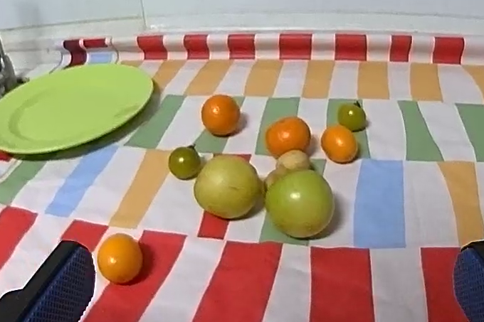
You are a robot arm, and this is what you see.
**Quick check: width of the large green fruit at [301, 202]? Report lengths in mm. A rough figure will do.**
48 mm

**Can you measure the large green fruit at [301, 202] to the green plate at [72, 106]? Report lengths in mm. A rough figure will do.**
350 mm

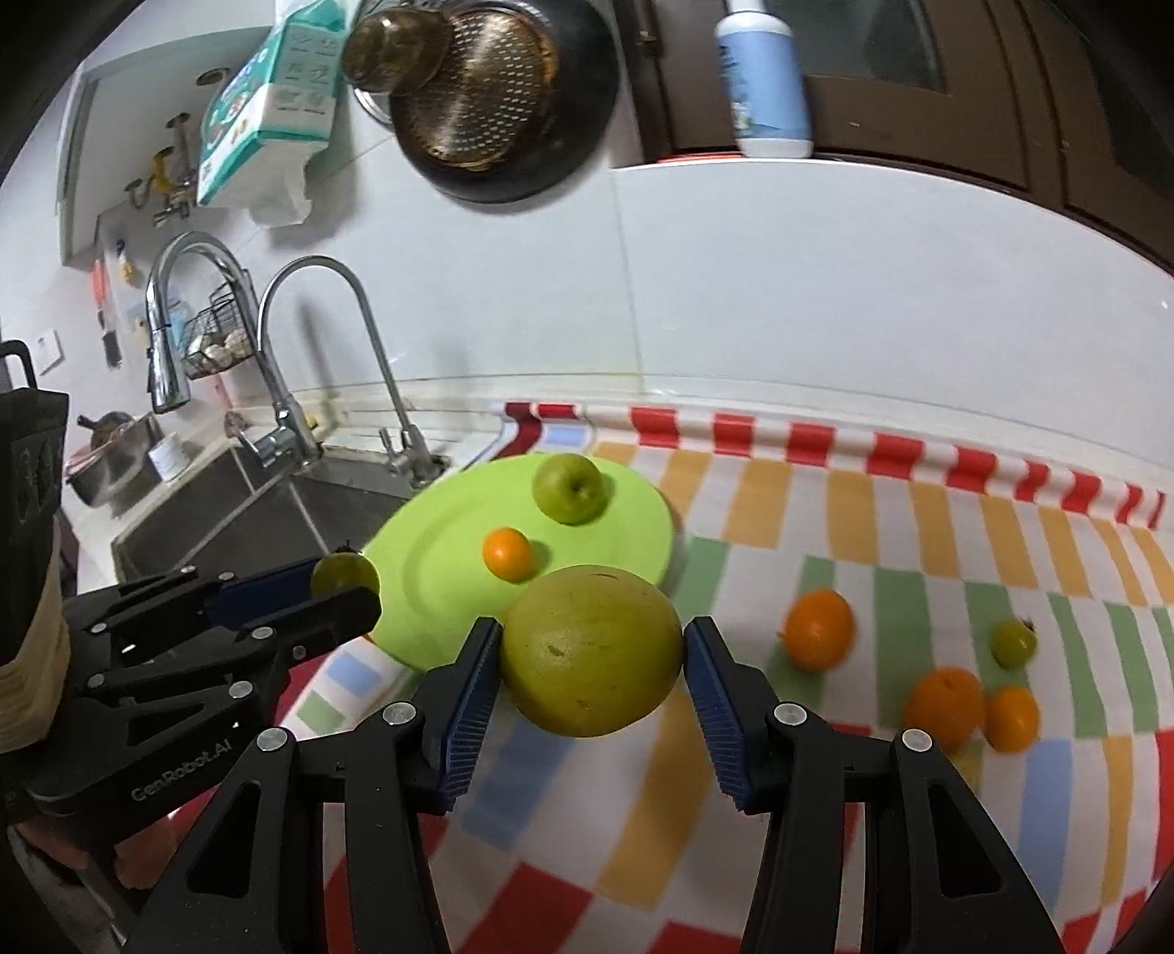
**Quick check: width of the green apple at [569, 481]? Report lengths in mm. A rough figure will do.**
51 mm

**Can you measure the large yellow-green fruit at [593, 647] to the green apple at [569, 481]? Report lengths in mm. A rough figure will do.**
210 mm

